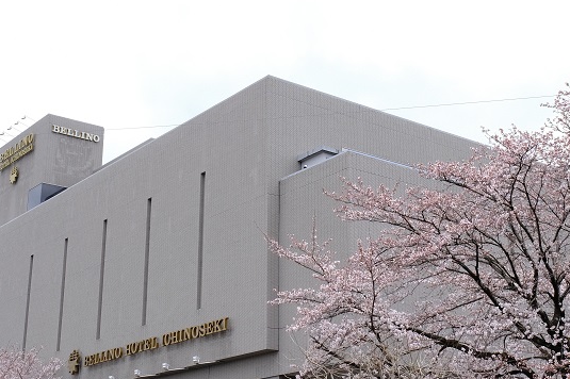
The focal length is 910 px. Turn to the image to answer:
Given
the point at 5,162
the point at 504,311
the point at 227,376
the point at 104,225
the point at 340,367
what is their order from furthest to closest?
the point at 5,162, the point at 104,225, the point at 227,376, the point at 340,367, the point at 504,311

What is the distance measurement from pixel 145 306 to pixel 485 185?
60.4 ft

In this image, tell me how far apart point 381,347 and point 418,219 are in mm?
2469

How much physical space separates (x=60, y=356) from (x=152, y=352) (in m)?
7.58

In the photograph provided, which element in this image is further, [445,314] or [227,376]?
[227,376]

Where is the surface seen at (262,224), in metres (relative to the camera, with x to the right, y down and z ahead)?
(-0.64, 1.02, 27.06)

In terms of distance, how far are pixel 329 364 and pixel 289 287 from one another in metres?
6.35

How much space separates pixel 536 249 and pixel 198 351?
581 inches

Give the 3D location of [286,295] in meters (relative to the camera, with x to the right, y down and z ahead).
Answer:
(0.04, 2.26, 19.56)

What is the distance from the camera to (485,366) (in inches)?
637

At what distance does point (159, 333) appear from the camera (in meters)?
30.7

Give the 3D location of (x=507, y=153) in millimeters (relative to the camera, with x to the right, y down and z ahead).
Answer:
(3915, -626, 15752)

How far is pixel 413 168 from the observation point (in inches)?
1066

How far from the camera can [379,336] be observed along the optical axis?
15899 millimetres

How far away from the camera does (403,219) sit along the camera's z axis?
56.1 ft

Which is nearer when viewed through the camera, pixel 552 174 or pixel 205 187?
pixel 552 174

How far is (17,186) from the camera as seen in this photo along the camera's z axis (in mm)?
51993

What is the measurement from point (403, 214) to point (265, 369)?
11.2 metres

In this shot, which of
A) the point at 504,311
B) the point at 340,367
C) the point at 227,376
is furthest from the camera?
the point at 227,376

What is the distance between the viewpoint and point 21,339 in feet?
134

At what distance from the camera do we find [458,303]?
56.0ft

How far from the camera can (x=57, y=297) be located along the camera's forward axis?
38480mm
